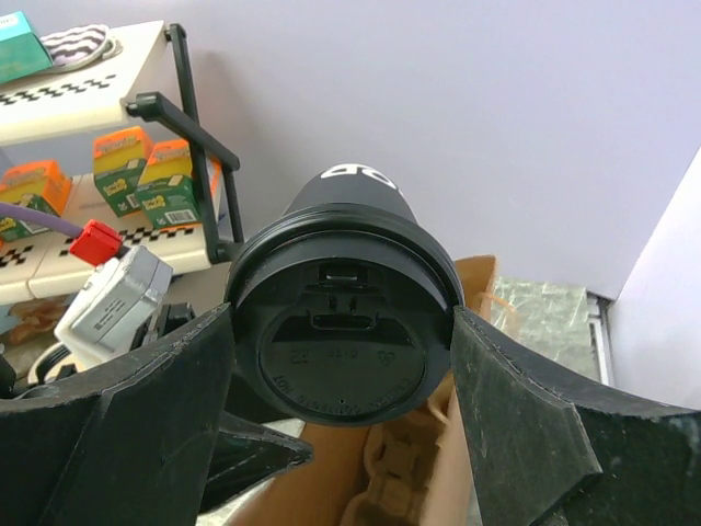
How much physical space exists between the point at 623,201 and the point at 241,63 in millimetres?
575

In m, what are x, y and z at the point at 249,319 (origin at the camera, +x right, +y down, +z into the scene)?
(-0.036, 0.019, 0.143)

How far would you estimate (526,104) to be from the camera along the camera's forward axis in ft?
1.81

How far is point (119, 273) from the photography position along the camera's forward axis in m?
0.20

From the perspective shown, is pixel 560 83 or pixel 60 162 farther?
pixel 60 162

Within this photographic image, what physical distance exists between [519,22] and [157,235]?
0.53 metres

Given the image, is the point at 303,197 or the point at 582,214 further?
the point at 582,214

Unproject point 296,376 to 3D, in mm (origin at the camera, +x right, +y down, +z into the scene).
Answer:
(-22, 42, 155)

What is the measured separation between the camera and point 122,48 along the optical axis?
510 mm

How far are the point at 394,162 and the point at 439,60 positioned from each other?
0.17 m

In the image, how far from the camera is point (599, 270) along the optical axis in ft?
2.30

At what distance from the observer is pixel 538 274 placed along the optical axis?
754mm

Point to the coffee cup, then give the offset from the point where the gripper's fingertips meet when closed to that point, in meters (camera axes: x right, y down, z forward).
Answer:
[340, 329], offset (-0.001, 0.004, -0.004)

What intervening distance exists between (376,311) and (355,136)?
0.56 m

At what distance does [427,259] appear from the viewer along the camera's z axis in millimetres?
141

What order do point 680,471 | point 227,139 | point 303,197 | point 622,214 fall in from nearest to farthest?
1. point 680,471
2. point 303,197
3. point 622,214
4. point 227,139

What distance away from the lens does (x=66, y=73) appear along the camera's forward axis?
47.8cm

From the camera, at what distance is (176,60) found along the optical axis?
55.8 centimetres
